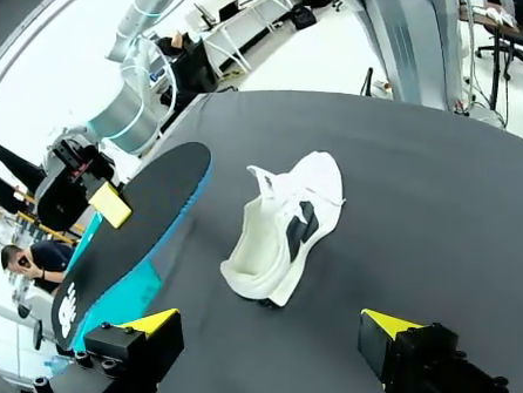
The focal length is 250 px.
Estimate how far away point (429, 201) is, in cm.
34.6
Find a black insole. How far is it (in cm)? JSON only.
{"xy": [160, 191], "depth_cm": 19.4}
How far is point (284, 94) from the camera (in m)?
0.689
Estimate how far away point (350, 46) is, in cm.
200.1
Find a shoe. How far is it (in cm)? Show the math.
Pixel: (294, 211)
Edge pixels: (244, 213), (324, 236)
Size in the image = sqrt((324 - 244)^2 + (236 - 213)^2) = 83 px
Real size: about 13.5 cm
Depth = focal length * real size / size in the image = 250 * 13.5 / 83 = 40.7 cm
